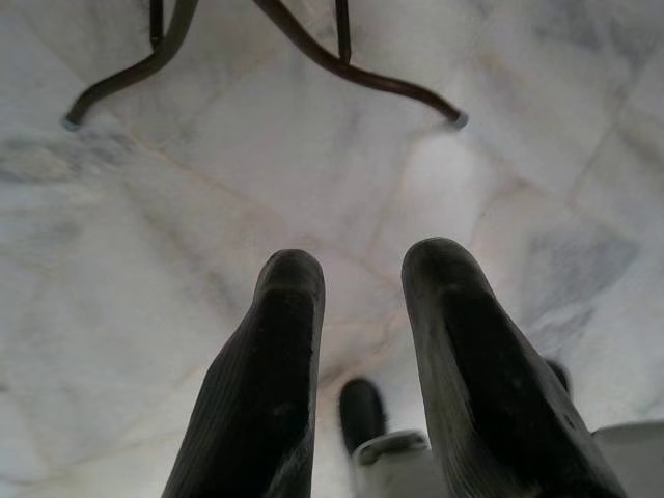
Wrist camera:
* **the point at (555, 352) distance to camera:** 65.9 centimetres
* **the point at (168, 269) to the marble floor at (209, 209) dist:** 11.2 centimetres
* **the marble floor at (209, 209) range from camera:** 66.6 centimetres
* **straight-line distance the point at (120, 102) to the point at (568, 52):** 77.2 centimetres
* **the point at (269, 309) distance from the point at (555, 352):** 70.5 centimetres
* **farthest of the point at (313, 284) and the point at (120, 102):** the point at (120, 102)
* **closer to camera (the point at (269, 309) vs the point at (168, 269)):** the point at (269, 309)
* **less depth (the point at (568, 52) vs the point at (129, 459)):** the point at (129, 459)
